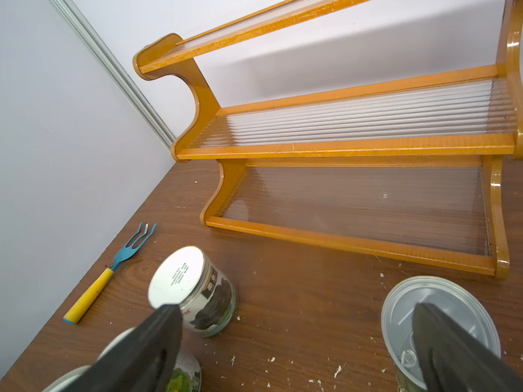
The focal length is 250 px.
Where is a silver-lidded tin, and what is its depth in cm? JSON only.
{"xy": [189, 282], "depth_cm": 32.5}
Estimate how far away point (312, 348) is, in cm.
31.5
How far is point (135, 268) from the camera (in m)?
0.529
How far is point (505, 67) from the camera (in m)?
0.263
